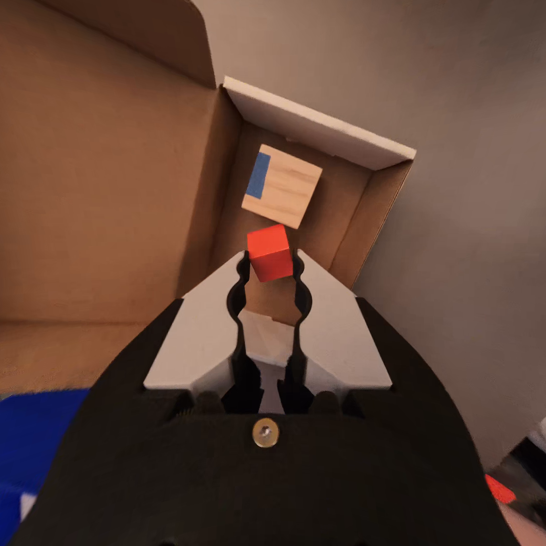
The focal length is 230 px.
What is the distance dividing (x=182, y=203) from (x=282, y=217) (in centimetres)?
6.0

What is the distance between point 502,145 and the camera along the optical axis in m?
0.16

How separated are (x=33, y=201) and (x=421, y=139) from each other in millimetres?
231

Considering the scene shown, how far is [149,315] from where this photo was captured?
0.496 ft

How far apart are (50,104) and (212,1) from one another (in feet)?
0.41

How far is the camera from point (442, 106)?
0.15 metres

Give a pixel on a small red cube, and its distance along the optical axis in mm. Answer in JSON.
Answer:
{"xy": [269, 253], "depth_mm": 135}

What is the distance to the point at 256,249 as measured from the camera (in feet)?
0.46

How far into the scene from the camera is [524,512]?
1343mm

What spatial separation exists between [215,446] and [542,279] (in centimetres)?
27.5

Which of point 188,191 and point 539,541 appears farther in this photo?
point 539,541

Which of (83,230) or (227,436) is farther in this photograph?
(83,230)

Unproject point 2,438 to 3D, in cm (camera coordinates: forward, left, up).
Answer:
(17.6, 20.7, -12.7)

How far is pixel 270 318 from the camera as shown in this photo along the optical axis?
0.21m

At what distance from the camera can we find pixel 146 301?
14.6cm

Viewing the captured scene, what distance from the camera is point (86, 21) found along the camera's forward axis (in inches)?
3.40

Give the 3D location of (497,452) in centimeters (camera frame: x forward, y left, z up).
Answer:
(25.7, -25.2, -20.2)

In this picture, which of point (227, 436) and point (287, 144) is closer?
point (227, 436)
